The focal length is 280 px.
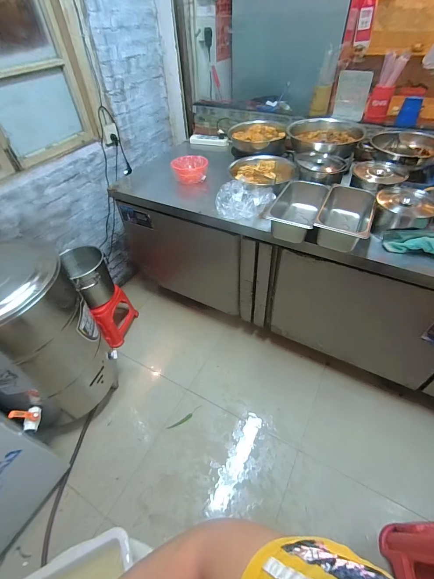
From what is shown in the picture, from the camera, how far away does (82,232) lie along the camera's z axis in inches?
61.00

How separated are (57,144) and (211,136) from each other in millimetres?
881

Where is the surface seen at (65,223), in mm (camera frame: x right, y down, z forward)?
(-785, -342, 1447)

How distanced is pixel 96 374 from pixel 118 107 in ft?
4.66

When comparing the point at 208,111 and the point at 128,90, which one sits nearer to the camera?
the point at 128,90

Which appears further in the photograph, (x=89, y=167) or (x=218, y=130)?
(x=218, y=130)

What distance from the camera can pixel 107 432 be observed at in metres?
1.31

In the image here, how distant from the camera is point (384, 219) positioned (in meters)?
0.99

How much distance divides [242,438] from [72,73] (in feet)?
6.28

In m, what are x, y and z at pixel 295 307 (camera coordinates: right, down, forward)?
(0.368, 0.083, 1.313)

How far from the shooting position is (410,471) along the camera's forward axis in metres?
1.18

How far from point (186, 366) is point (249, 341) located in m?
0.39

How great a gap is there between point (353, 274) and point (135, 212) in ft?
3.48

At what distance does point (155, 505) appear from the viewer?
1.13 m

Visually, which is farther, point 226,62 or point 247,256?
point 226,62

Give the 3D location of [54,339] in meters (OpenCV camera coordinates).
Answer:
(-0.591, 0.181, 1.016)

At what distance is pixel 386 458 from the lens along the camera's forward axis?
1.23m

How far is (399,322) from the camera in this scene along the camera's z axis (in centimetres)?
112.5

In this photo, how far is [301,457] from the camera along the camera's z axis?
1.22 metres

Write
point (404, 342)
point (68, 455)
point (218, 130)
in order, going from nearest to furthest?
1. point (404, 342)
2. point (68, 455)
3. point (218, 130)

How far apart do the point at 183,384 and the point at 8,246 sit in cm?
105.2

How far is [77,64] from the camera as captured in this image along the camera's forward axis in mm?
1336

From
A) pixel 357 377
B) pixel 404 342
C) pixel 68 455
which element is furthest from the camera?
pixel 357 377
